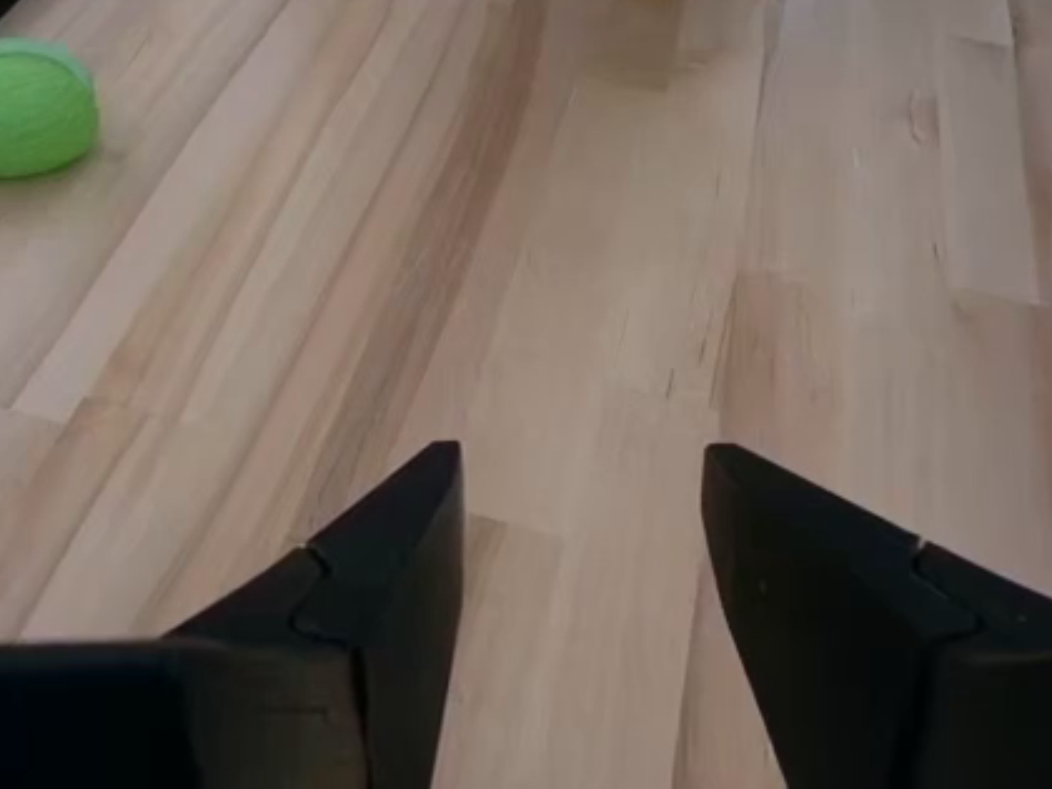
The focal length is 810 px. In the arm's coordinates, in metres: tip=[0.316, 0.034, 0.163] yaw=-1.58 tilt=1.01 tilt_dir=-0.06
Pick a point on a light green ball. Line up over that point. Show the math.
Light green ball: pixel (3, 121)
Where the gripper would land: (508, 755)
Gap right in the picture ≈ -0.212 m
Gap up in the picture ≈ 0.224 m
Picture right, in the arm's axes = (cos(yaw), sin(yaw)) = (cos(-1.58), sin(-1.58)) = (-0.009, -1.000)
Picture up, in the arm's axes = (-sin(yaw), cos(yaw)) = (1.000, -0.009)
Move = gap right × picture right + gap up × picture up = -0.212 × (-0.009, -1.000) + 0.224 × (1.000, -0.009) = (0.226, 0.210) m
New position = tip + move = (0.316, 0.034) + (0.226, 0.210) = (0.542, 0.244) m
Length of the move = √(0.226² + 0.210²) = 0.309 m
Already lined up (within 0.02 m)? 0.309 ≥ 0.02, so no
